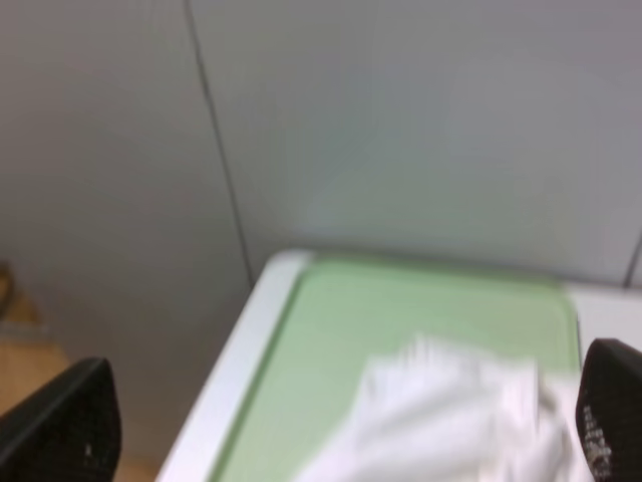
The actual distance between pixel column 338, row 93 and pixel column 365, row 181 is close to 9.7 cm.
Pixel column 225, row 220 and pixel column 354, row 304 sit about 18.5 cm from each other.
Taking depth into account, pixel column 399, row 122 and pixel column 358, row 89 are 4.7 cm apart.
